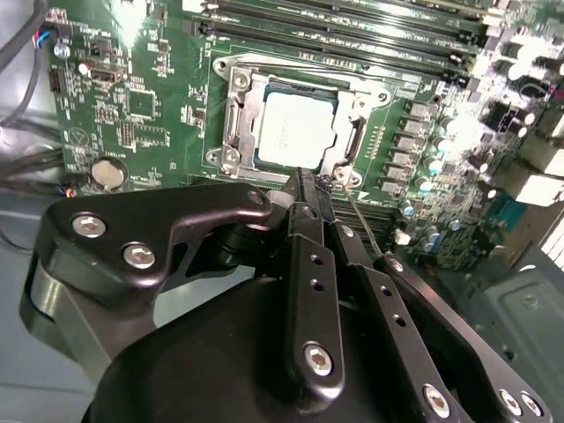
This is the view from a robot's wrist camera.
Is the distance from the camera to pixel (161,68) smaller than the distance from the camera to pixel (191,184)? Write 1 for yes and 0 for no.
1
Please give distance of pixel (345,58) from pixel (168,172). [mm] A rough figure will do. Just the number.
130
Compute the depth of pixel (557,86) in camera coordinates. [mm] A rough figure will do. Just the number.
197
From this vantage point, how far off is pixel (168,172)? [mm] A rough figure will do. Just the number.
230
Find the distance between pixel (461,89) and the camera. [mm] A rough figure will do. Just the number.
201
